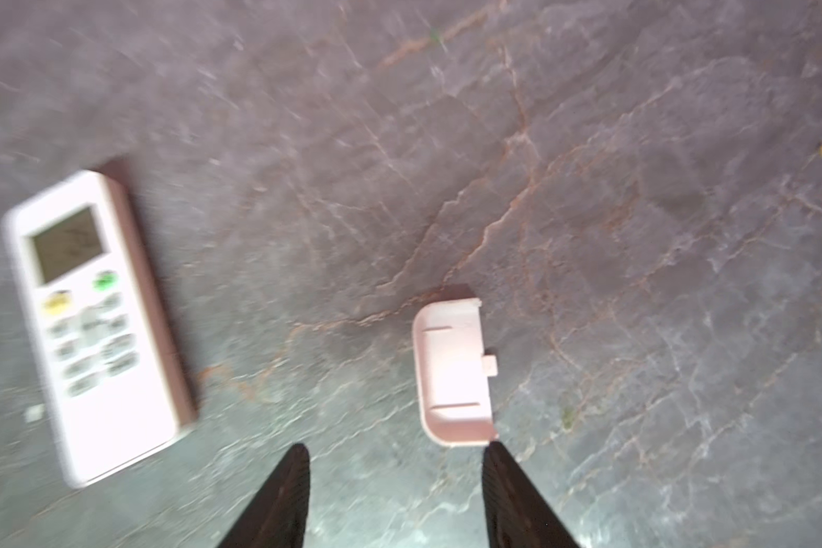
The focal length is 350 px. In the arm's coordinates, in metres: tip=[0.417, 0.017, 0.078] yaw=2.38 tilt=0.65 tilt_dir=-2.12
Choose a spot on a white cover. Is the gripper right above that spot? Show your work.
White cover: pixel (453, 369)
Going straight down, the gripper lands at: (410, 411)
Gap right in the image ≈ 0.020 m
Gap up in the image ≈ 0.017 m
Image right, in the arm's axes = (cos(yaw), sin(yaw)) = (cos(2.38), sin(2.38)) = (-0.724, 0.690)
Image up, in the arm's axes = (-sin(yaw), cos(yaw)) = (-0.690, -0.724)
Move = gap right × image right + gap up × image up = 0.020 × (-0.724, 0.690) + 0.017 × (-0.690, -0.724) = (-0.026, 0.001) m
Goal = tip + move = (0.417, 0.017) + (-0.026, 0.001) = (0.391, 0.018) m
Length of the move = √((-0.026)² + 0.001²) = 0.026 m
Lined up (within 0.02 m)? 0.026 ≥ 0.02, so no
